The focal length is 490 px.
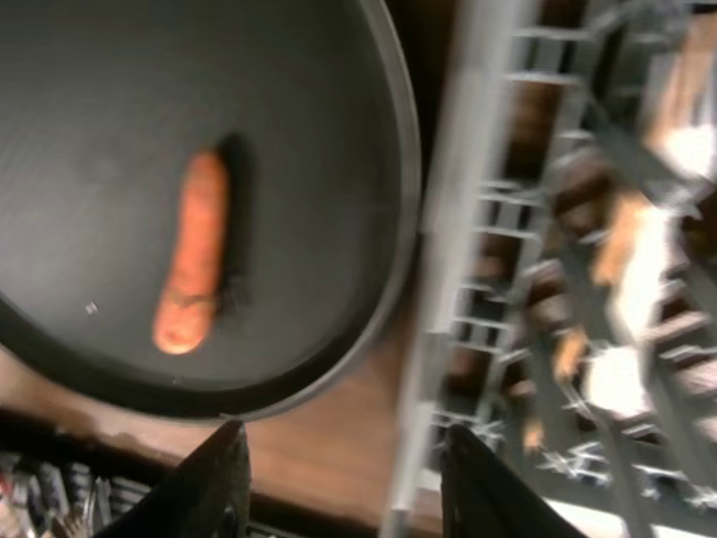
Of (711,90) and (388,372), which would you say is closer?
(711,90)

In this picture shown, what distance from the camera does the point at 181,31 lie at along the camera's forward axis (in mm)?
230

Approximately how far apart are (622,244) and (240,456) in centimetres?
17.3

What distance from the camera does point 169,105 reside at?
24.9 cm

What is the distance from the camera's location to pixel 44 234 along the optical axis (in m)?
0.31

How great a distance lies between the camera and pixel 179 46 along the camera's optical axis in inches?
9.20

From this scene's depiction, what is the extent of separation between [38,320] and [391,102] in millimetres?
303

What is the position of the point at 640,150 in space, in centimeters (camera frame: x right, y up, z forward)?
(9.2, 3.9, 16.3)

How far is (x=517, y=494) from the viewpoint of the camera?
6.6 cm

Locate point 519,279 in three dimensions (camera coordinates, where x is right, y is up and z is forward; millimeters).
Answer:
(78, -5, 243)

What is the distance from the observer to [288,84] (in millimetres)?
232

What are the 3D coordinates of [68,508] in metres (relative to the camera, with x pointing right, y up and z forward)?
(-0.261, -0.216, 0.430)

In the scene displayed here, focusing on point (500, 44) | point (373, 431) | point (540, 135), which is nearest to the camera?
point (500, 44)

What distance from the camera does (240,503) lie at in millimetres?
90

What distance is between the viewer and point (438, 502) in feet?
1.16

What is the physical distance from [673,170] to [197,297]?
231 mm

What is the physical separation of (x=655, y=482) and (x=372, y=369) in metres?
0.17

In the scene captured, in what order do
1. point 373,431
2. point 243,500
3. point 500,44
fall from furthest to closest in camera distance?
1. point 373,431
2. point 500,44
3. point 243,500

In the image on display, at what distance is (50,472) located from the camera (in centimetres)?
41.1

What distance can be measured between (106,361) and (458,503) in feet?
1.12

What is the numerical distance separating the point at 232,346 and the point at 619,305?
22.3 cm

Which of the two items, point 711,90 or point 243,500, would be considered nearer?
point 243,500

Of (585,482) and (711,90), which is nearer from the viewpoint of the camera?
(711,90)
